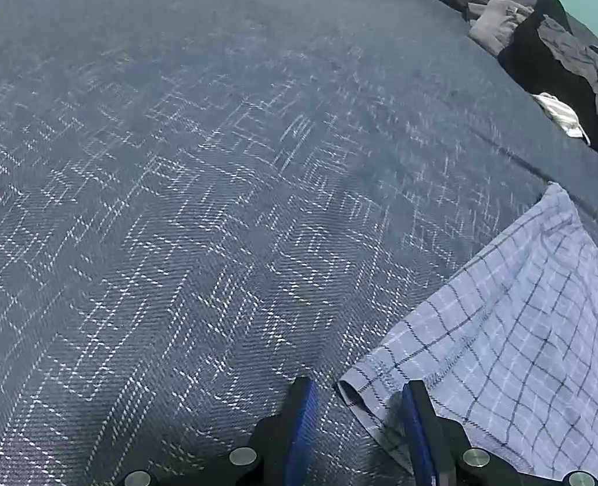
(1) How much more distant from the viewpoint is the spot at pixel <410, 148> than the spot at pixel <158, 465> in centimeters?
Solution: My estimate is 12.3 centimeters.
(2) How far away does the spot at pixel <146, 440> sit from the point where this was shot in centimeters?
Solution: Somewhere near 8.6 centimeters.
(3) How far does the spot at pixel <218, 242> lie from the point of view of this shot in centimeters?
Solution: Estimated at 13.0 centimeters.
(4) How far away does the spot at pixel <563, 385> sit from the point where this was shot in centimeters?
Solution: Maybe 13.6 centimeters.
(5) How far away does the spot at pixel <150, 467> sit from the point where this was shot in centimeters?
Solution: I'd say 8.1 centimeters.
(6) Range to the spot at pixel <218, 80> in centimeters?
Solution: That's 18.9 centimeters.
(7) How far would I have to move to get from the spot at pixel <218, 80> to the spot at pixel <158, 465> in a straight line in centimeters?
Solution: roughly 18.8 centimeters
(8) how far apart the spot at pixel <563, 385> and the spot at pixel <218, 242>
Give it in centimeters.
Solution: Estimated: 18.0 centimeters.
